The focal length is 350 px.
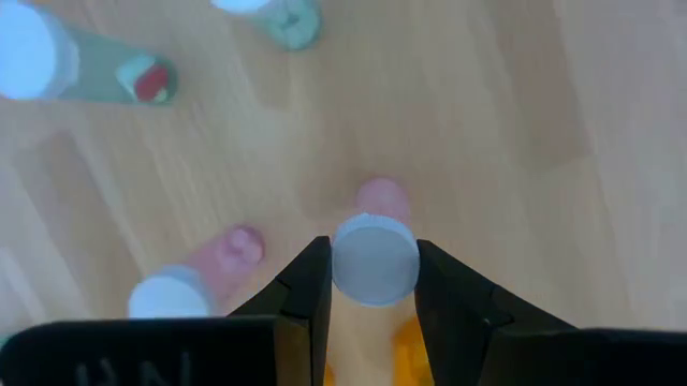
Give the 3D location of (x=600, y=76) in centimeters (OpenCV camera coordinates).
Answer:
(13.4, -6.3, 18.2)

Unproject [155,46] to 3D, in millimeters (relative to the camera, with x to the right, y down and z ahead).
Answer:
(-87, -68, 155)

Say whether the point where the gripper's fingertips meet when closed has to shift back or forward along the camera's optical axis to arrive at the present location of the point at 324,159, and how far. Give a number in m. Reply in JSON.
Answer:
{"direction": "forward", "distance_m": 0.049}

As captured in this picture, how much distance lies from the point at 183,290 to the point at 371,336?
0.10 metres

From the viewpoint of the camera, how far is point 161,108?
0.16 metres

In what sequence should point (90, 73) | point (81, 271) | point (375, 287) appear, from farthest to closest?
point (81, 271) → point (90, 73) → point (375, 287)

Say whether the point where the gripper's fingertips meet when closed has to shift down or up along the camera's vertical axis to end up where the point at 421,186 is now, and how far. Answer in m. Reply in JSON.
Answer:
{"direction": "up", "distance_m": 0.024}

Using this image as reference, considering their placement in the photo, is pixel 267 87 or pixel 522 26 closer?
pixel 267 87

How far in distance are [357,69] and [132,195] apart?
125 mm

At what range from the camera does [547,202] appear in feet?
0.64

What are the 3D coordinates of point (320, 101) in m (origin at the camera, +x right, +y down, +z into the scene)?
(-0.012, -0.042, 0.154)

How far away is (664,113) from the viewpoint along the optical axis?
18.3 cm

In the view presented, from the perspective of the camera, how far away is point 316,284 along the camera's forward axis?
7.3 centimetres

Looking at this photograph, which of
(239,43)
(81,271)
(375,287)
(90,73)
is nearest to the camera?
(375,287)

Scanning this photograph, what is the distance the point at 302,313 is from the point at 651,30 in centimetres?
22.6

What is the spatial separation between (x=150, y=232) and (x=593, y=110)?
240 mm

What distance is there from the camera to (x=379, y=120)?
0.503ft

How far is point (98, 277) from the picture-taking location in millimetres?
231

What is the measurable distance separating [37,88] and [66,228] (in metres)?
0.17

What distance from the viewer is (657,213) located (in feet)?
0.63

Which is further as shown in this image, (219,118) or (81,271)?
(81,271)

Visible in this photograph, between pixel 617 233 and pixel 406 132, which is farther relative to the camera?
pixel 617 233

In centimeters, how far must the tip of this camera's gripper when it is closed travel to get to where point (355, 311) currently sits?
7.3

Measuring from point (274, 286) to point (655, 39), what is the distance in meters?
0.23

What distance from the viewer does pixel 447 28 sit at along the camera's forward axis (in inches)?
5.65

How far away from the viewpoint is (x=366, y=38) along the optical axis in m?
0.15

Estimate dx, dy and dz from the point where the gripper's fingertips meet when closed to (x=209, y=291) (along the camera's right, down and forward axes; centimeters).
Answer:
(-5.4, 1.2, 0.2)
